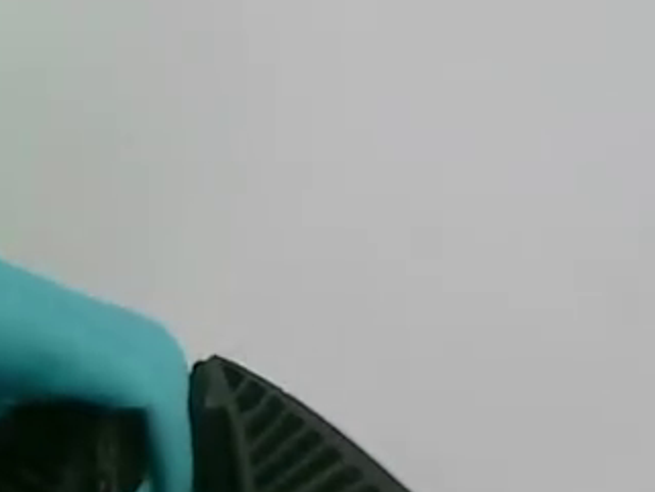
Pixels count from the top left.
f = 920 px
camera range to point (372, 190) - 48.0 centimetres
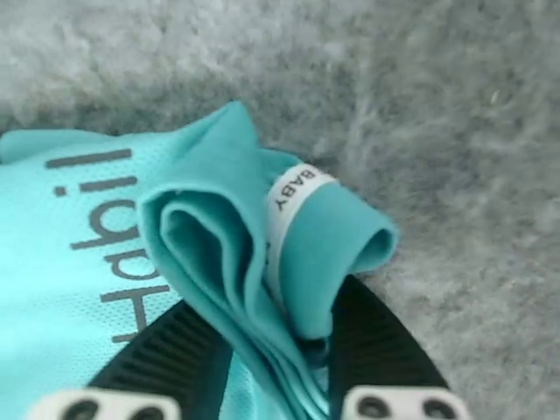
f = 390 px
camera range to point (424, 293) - 12.6 centimetres
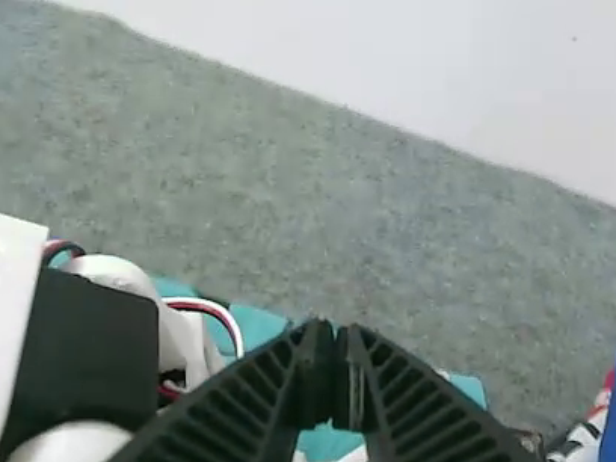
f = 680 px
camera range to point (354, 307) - 43.3 centimetres
